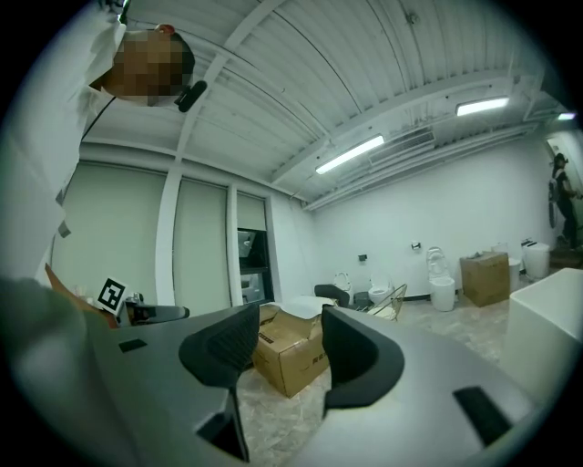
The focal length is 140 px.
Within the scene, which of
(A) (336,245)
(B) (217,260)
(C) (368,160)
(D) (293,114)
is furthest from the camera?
(A) (336,245)

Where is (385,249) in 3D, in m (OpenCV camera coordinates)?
(1.994, 0.284, 2.624)

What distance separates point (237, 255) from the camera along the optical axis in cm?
205.2

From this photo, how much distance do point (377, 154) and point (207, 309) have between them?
3.84 metres

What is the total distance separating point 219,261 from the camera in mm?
1978

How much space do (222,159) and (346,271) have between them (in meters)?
3.47

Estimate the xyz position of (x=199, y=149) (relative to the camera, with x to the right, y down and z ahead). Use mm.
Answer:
(-1415, -1330, 1669)

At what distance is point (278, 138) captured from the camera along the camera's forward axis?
1844 mm

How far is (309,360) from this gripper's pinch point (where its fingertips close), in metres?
1.28

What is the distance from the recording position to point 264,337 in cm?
108.5

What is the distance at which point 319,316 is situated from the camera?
113.6 cm

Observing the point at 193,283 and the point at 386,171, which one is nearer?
the point at 193,283

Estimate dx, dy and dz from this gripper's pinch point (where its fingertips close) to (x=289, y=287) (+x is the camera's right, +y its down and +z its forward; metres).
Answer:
(-0.060, 0.970, 2.532)

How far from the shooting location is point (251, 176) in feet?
7.73

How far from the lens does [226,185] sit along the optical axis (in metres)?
2.28

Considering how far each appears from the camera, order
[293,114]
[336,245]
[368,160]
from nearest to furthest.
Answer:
[293,114], [368,160], [336,245]

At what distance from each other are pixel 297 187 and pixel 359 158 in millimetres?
1529

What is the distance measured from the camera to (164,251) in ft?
4.34

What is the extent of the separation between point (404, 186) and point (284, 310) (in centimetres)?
327.8

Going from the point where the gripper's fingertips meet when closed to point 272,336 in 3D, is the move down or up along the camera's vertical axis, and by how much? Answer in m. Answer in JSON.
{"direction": "down", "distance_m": 0.858}

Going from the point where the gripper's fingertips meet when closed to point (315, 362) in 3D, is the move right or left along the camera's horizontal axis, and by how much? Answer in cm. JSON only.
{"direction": "right", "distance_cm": 20.7}

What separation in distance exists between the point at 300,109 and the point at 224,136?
1112mm

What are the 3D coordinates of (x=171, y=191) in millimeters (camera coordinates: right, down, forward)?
(-1680, -627, 1506)

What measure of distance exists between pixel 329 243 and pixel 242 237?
218.9 cm

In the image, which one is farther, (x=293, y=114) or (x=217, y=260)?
(x=217, y=260)

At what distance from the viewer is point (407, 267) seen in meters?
2.28

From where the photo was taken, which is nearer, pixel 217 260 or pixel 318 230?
pixel 217 260
